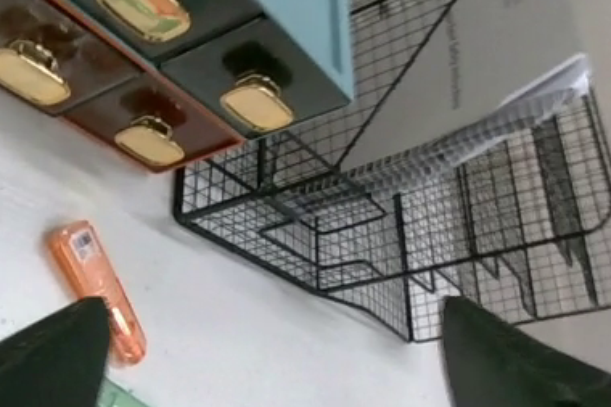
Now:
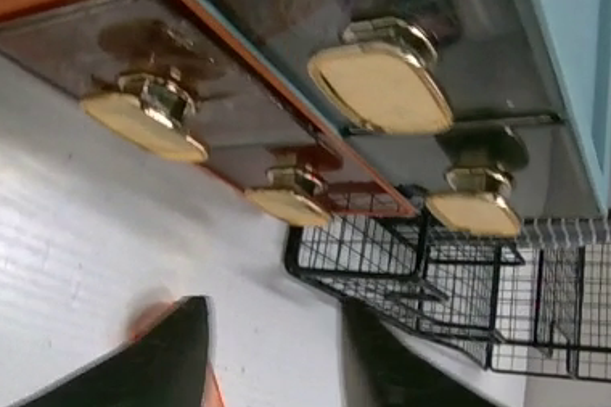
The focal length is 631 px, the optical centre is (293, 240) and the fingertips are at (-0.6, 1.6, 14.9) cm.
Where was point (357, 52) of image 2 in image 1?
out of view
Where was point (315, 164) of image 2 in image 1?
[165, 117]
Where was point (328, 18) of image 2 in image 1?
out of view
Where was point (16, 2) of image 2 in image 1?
out of view
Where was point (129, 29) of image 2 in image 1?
[5, 12]
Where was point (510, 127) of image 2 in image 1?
[258, 41]
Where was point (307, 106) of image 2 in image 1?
[117, 41]
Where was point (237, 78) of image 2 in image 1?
[83, 40]
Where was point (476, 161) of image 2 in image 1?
[248, 73]
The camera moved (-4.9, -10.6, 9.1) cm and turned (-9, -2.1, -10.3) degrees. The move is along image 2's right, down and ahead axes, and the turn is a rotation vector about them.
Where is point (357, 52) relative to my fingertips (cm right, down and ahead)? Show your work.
Same point in image 1: out of view, so can't triangulate
Depth ~ 13.3 cm
Right of the camera = (x - centre x) * depth / focal length = (357 - 293) * 13.3 / 631 = 1.3 cm
Down from the camera = (y - centre y) * depth / focal length = (52 - 240) * 13.3 / 631 = -4.0 cm
From the fingertips = (right, down, depth) - fingertips = (1.3, -4.0, 13.3) - (-0.6, 1.6, 14.9) = (1.9, -5.6, -1.6) cm
Between the fingers? no
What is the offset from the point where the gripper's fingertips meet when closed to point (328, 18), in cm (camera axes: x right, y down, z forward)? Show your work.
Same point in image 1: out of view, so can't triangulate
Depth ~ 13.9 cm
Right of the camera = (x - centre x) * depth / focal length = (328 - 293) * 13.9 / 631 = 0.8 cm
Down from the camera = (y - centre y) * depth / focal length = (18 - 240) * 13.9 / 631 = -4.9 cm
From the fingertips = (right, down, depth) - fingertips = (0.8, -4.9, 13.9) - (-0.6, 1.6, 14.9) = (1.4, -6.5, -1.0) cm
Between the fingers? no
